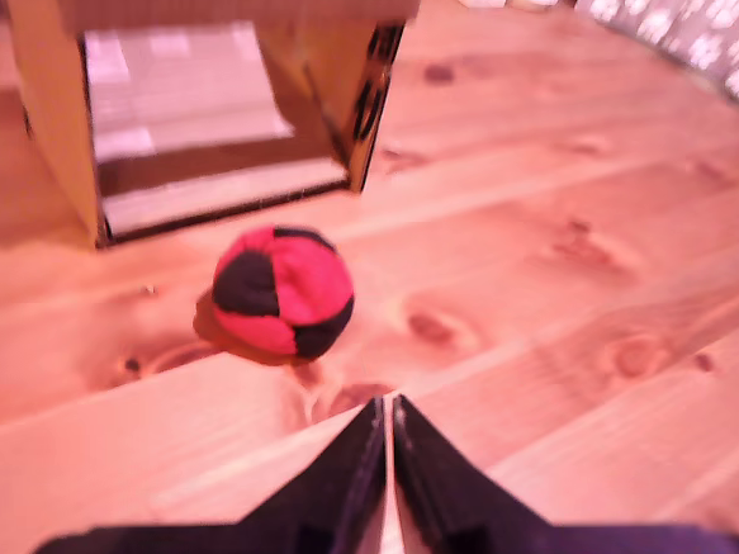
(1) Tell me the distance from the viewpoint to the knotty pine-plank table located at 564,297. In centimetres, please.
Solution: Roughly 32.0 centimetres from the viewpoint.
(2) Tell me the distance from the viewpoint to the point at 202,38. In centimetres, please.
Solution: Roughly 31.6 centimetres from the viewpoint.
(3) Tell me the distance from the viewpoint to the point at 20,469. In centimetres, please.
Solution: Roughly 19.4 centimetres from the viewpoint.
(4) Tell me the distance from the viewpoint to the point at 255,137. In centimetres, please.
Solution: Roughly 32.0 centimetres from the viewpoint.
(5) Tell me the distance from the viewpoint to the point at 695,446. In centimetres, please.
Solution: Roughly 26.5 centimetres from the viewpoint.
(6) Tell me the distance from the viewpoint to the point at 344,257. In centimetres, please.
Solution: Roughly 30.3 centimetres from the viewpoint.
